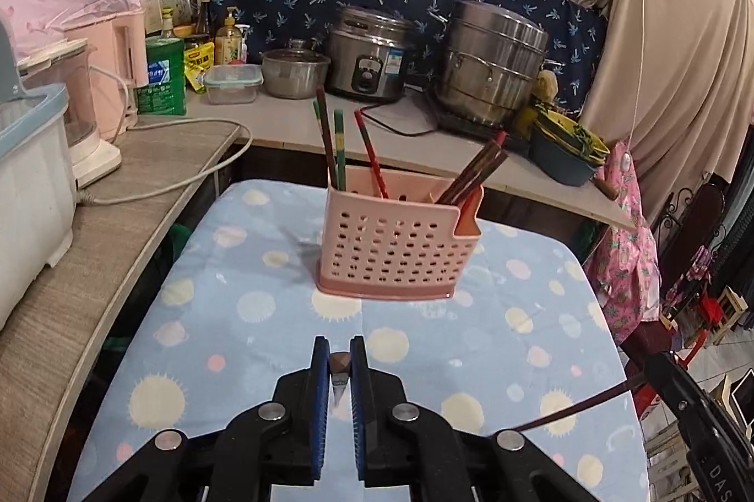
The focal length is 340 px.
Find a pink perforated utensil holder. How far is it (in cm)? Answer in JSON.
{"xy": [403, 246], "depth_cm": 37.0}
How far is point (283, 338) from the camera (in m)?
0.36
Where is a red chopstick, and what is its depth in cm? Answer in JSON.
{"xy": [358, 115], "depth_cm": 33.9}
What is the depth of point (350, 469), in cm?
26.9
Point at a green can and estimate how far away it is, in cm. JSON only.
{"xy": [165, 92], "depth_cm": 59.3}
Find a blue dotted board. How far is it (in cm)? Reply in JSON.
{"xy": [520, 346], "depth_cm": 39.1}
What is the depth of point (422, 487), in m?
0.05
